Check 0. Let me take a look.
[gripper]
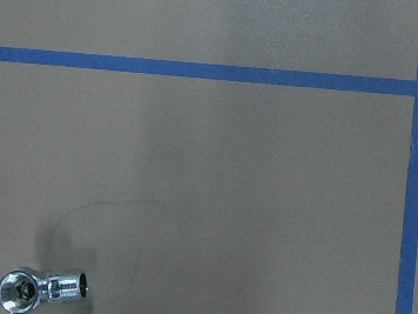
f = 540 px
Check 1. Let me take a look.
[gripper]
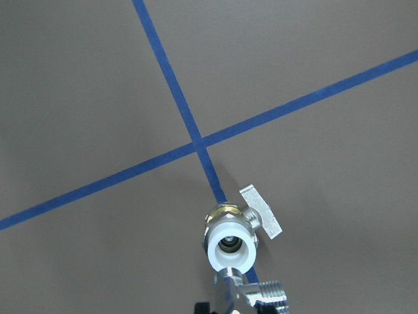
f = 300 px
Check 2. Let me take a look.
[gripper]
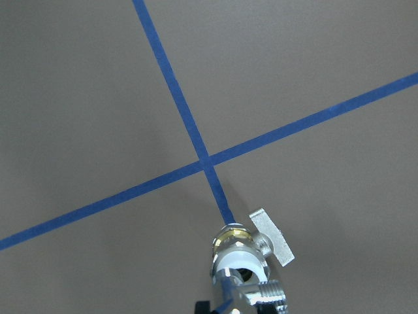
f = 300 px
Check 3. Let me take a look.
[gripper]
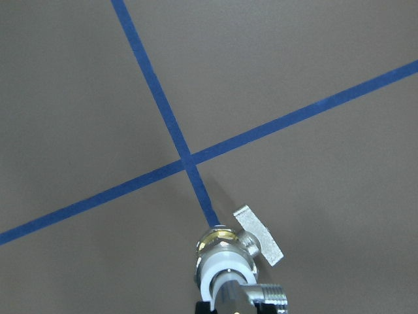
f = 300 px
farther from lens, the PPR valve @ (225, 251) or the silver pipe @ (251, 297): The PPR valve
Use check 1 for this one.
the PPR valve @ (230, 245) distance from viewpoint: 0.232 m
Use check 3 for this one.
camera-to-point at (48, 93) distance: 0.270 m
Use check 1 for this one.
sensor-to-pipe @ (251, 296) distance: 0.160 m
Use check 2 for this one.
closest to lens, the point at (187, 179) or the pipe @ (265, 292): The pipe @ (265, 292)
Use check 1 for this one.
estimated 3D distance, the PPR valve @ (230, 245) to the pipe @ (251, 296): 0.073 m
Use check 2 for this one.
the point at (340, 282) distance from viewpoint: 0.283 m
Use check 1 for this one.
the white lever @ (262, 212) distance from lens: 0.249 m
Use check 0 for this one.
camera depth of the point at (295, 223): 0.348 m
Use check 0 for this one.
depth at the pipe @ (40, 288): 0.306 m
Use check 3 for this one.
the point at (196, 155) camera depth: 0.268 m
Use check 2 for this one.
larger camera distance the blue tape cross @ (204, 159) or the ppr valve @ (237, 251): The blue tape cross
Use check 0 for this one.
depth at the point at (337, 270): 0.341 m
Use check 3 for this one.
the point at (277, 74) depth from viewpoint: 0.262 m
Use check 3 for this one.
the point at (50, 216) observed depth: 0.276 m
